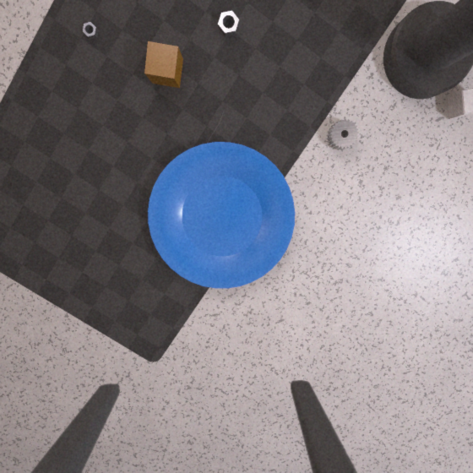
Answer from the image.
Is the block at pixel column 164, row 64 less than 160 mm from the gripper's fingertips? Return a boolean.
False
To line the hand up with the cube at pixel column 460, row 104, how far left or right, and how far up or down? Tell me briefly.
Correction is 253 mm right and 151 mm up.
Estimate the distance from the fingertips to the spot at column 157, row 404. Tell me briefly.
I'd put it at 348 mm.
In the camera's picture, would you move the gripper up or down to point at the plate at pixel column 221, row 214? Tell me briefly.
The answer is up.
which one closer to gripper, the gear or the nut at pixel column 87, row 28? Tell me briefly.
The gear is closer.
